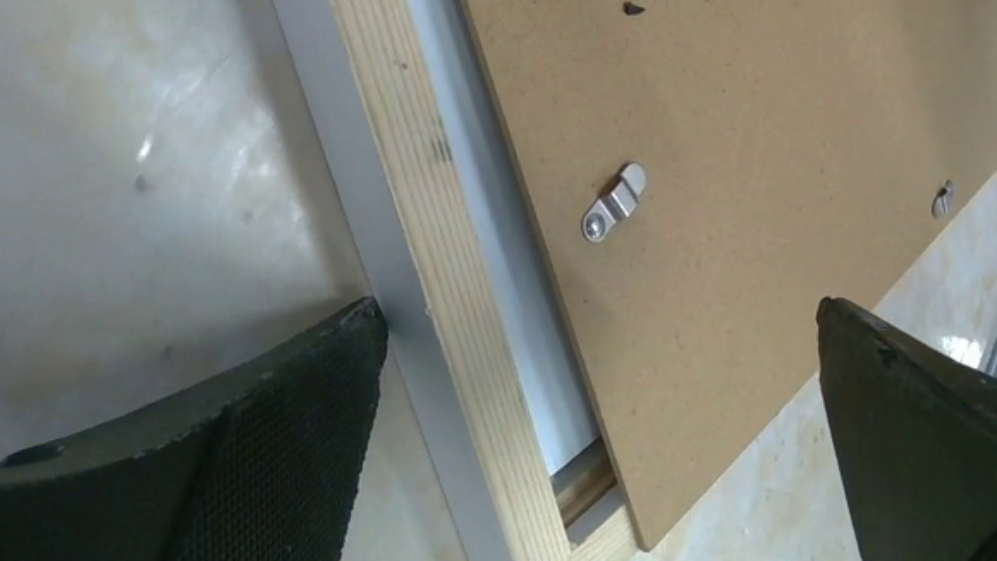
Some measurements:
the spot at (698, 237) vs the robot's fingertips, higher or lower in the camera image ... Higher
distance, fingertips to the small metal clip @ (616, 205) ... 3.3cm
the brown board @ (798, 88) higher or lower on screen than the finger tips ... Higher
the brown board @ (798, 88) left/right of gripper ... Right
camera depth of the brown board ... 23.3cm
